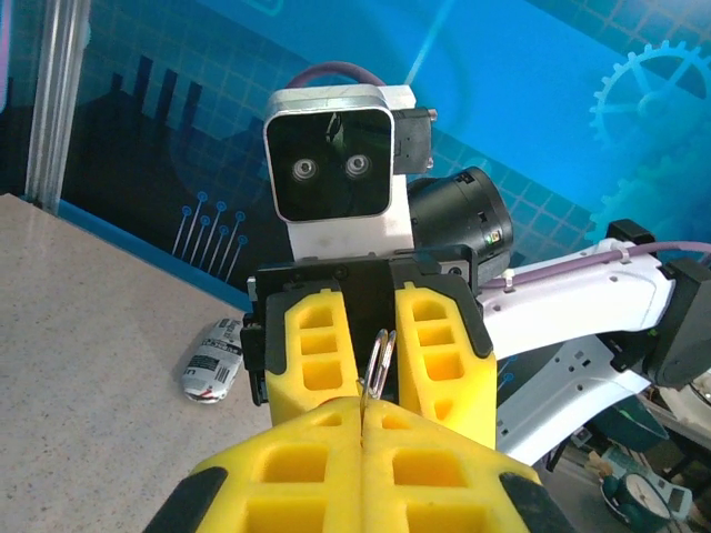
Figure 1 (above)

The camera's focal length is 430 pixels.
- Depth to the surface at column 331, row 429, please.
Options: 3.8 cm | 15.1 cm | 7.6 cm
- 7.6 cm
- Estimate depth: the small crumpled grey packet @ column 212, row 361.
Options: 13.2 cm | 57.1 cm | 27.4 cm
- 57.1 cm
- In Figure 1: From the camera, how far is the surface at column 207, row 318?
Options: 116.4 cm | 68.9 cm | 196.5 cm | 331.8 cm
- 68.9 cm
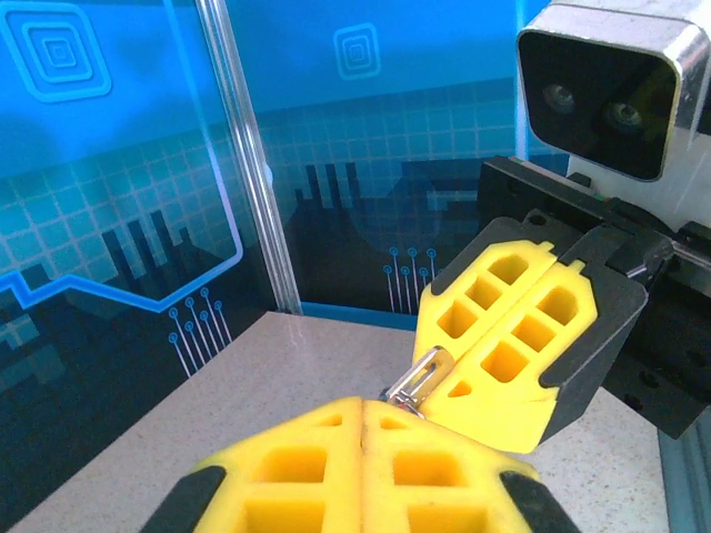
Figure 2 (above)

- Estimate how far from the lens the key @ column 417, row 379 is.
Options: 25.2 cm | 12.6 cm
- 12.6 cm
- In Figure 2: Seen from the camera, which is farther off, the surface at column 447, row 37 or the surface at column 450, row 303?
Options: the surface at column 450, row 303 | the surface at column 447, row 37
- the surface at column 447, row 37
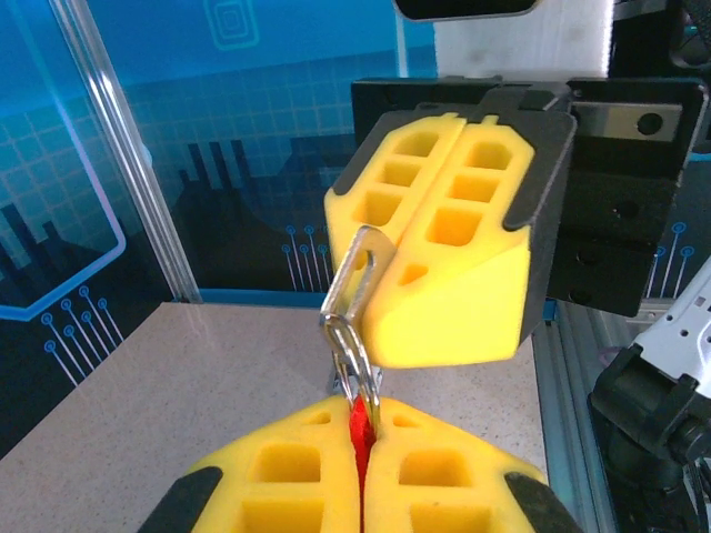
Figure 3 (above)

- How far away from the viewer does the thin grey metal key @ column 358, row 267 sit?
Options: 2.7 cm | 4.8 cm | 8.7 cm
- 8.7 cm
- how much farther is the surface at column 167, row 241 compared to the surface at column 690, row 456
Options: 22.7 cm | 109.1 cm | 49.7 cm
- 49.7 cm
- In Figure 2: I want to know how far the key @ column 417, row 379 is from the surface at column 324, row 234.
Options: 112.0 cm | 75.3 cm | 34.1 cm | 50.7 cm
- 75.3 cm
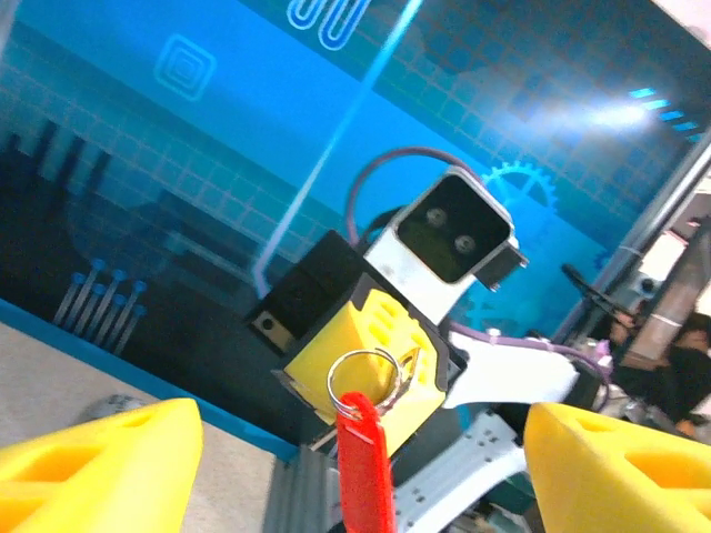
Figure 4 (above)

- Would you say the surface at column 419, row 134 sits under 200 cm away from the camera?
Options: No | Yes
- Yes
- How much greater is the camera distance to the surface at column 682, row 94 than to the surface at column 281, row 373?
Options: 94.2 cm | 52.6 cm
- 52.6 cm
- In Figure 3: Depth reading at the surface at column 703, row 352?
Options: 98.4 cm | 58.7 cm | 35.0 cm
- 35.0 cm
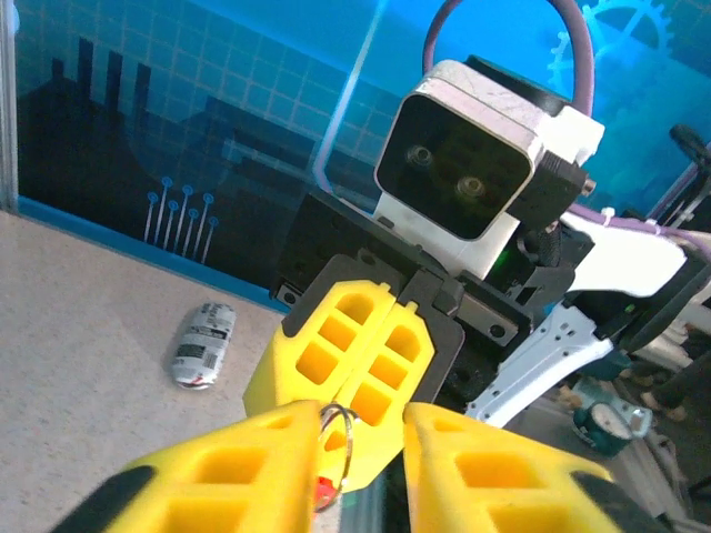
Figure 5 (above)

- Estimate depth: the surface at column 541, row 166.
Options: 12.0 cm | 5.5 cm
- 12.0 cm
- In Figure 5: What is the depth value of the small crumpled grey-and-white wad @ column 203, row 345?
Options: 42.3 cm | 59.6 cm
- 59.6 cm
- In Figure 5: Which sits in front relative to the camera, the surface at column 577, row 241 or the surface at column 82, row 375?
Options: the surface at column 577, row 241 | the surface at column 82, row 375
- the surface at column 577, row 241
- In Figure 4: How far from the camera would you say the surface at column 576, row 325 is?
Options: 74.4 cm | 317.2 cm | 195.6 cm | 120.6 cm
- 74.4 cm
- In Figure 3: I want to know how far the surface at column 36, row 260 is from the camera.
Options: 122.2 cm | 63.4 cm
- 63.4 cm
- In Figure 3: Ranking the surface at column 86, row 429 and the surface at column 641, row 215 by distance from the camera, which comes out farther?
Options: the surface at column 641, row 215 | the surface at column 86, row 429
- the surface at column 86, row 429
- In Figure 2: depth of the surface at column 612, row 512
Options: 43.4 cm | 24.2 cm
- 43.4 cm
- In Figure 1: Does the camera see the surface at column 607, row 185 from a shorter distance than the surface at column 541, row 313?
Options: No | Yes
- No
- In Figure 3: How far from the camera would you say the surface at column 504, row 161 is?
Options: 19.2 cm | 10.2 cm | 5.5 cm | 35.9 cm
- 10.2 cm
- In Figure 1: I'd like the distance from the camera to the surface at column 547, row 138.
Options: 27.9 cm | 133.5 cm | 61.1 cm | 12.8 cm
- 61.1 cm
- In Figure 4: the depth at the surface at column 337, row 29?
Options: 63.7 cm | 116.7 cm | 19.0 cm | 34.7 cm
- 63.7 cm
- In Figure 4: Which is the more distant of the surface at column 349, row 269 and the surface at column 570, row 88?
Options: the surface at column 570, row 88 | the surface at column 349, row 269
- the surface at column 570, row 88
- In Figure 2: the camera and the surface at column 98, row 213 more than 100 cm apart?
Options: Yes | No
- No
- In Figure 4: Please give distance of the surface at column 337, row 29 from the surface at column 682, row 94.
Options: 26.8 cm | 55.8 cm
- 55.8 cm
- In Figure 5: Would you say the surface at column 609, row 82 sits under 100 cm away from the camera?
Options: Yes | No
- Yes
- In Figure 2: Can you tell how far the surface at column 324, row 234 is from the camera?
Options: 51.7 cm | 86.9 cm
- 86.9 cm
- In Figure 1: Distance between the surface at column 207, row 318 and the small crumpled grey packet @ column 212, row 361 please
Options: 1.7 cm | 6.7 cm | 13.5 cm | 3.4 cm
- 13.5 cm
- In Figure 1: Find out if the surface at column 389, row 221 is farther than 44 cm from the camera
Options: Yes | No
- No
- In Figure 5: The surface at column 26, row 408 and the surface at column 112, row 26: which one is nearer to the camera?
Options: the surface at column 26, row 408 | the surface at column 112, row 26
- the surface at column 26, row 408
